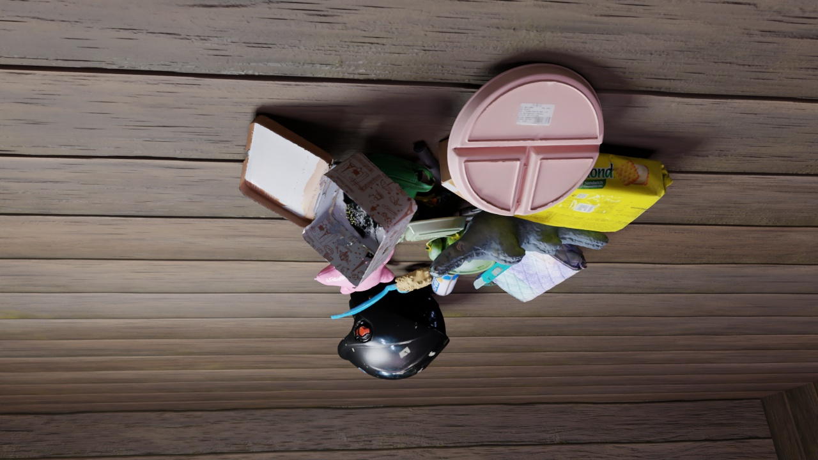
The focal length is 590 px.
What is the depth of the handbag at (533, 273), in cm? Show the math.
Edge pixels: (492, 281), (586, 262)
Physical size ≈ 20.1 cm
Size in the image = √((586 - 492)² + (281 - 262)²) = 96 px
Depth = focal length × physical size / size in the image = 590 × 20.1 / 96 = 123.5 cm
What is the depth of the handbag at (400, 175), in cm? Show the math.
Edge pixels: (348, 209), (434, 180)
Physical size ≈ 14.9 cm
Size in the image = √((434 - 348)² + (209 - 180)²) = 91 px
Depth = focal length × physical size / size in the image = 590 × 14.9 / 91 = 96.6 cm
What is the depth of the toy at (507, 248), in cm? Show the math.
Edge pixels: (430, 264), (608, 237)
Physical size ≈ 31.7 cm
Size in the image = √((608 - 430)² + (264 - 237)²) = 180 px
Depth = focal length × physical size / size in the image = 590 × 31.7 / 180 = 103.9 cm
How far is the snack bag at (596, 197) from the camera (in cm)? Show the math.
Edge pixels: (518, 216), (672, 180)
Physical size ≈ 26.1 cm
Size in the image = √((672 - 518)² + (216 - 180)²) = 158 px
Depth = focal length × physical size / size in the image = 590 × 26.1 / 158 = 97.5 cm
